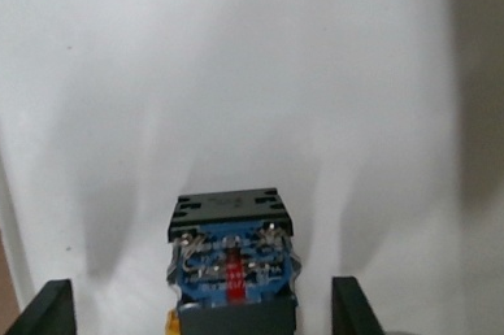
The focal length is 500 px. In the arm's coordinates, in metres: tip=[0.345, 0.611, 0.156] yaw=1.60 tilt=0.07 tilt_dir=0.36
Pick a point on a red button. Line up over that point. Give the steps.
Red button: at (233, 283)
Going straight down, the gripper lands at: (202, 292)
Gap right in the picture ≈ 0.010 m
Gap up in the picture ≈ 0.020 m
Picture right, in the arm's axes = (cos(yaw), sin(yaw)) = (cos(1.60), sin(1.60)) = (-0.029, 1.000)
Picture up, in the arm's axes = (-sin(yaw), cos(yaw)) = (-1.000, -0.029)
Move = gap right × picture right + gap up × picture up = 0.010 × (-0.029, 1.000) + 0.020 × (-1.000, -0.029) = (-0.020, 0.009) m
Target = tip + move = (0.345, 0.611) + (-0.020, 0.009) = (0.325, 0.620) m
Length of the move = √((-0.020)² + 0.009²) = 0.022 m
Lined up before moving (within 0.02 m)? 0.022 ≥ 0.02, so no
